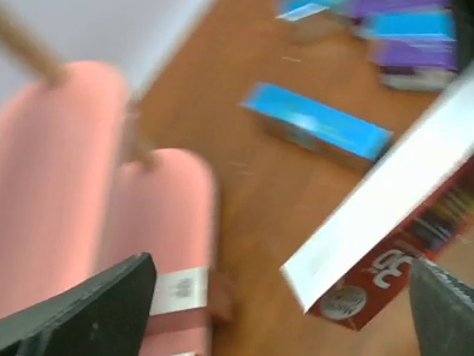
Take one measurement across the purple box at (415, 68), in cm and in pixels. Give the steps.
Physical size ≈ 5.6 cm
Edge pixels: (415, 41), (415, 90)
Size in the image = 90 − 41 = 49 px
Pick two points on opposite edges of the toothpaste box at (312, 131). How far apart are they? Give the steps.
Physical size ≈ 5.3 cm
Edge pixels: (306, 147), (323, 104)
Size in the image = √((323 − 306)² + (147 − 104)²) = 46 px
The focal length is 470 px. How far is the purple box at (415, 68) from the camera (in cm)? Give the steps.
Distance = focal length × physical size / size in the image = 470 × 5.6 / 49 = 53.7 cm
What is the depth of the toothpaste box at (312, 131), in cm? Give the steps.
Distance = focal length × physical size / size in the image = 470 × 5.3 / 46 = 54.2 cm
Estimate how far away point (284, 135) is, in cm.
58.4
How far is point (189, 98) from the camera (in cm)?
69.5
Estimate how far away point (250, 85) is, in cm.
66.3
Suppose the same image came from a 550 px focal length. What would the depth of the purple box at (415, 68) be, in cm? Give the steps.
Distance = focal length × physical size / size in the image = 550 × 5.6 / 49 = 62.9 cm
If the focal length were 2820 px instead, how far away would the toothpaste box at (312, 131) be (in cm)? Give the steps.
Distance = focal length × physical size / size in the image = 2820 × 5.3 / 46 = 324.9 cm
